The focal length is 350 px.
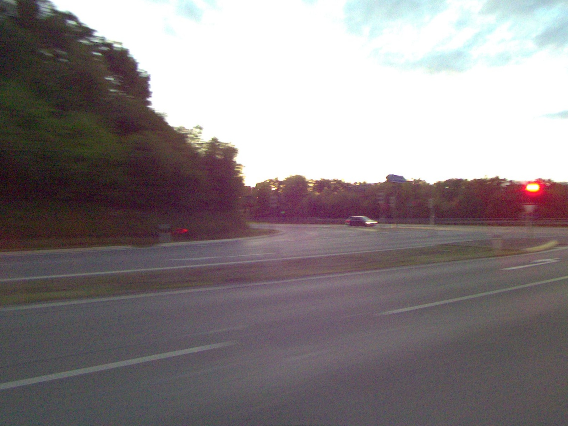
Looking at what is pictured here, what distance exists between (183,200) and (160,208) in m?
1.79

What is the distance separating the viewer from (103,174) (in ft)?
70.2

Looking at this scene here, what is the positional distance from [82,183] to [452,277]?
2022 cm

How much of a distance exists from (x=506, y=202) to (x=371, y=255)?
5193 centimetres

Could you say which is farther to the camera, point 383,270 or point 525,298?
point 383,270

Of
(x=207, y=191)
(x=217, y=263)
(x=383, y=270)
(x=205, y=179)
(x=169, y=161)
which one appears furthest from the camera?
(x=207, y=191)

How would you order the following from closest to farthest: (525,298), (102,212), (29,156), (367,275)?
(525,298) → (367,275) → (29,156) → (102,212)

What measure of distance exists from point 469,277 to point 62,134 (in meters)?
22.8

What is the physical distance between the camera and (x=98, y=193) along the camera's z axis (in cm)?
2229

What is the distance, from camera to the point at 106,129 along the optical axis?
26930 millimetres

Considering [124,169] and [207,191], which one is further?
[207,191]

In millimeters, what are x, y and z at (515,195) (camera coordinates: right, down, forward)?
(37487, -2761, 54545)

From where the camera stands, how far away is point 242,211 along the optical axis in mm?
34835

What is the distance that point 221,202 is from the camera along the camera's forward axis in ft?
102

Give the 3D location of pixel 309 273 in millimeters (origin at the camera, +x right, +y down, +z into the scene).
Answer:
(753, 1745, 10406)

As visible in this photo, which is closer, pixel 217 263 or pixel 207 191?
pixel 217 263

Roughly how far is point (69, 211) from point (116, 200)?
9.21 ft

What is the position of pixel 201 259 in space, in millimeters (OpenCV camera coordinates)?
(-3064, 1670, 13301)

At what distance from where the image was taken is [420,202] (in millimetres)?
67735

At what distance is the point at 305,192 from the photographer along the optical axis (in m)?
66.0

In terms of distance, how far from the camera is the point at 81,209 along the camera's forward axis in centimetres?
2066

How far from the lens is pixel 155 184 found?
24122mm

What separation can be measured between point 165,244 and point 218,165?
503 inches
